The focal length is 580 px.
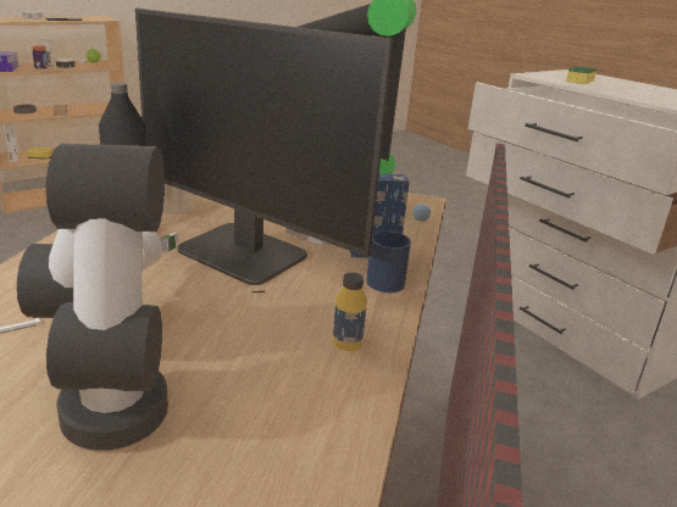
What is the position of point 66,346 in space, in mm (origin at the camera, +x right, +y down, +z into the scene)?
(-305, 105, 639)

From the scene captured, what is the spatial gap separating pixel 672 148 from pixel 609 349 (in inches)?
27.95

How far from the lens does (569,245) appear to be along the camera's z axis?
1928mm

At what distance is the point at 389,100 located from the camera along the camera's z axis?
1267 mm

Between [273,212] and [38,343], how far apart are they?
443 millimetres

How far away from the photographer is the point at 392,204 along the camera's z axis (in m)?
1.127

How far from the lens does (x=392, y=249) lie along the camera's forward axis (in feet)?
3.349

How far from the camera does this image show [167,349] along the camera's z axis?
0.861 meters

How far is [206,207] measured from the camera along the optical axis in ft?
4.390

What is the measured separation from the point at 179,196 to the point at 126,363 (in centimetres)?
69.1

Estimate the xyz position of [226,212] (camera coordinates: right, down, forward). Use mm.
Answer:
(-259, -94, 1322)

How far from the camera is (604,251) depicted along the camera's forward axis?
1.833m

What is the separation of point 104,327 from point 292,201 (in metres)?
0.453

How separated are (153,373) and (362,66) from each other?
0.520 metres

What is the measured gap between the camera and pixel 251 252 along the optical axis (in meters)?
1.134

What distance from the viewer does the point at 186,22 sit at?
101.6 cm

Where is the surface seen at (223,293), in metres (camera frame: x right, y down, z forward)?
(-0.201, 0.069, 1.013)

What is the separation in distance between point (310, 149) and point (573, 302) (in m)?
1.320

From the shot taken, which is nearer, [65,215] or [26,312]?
[65,215]
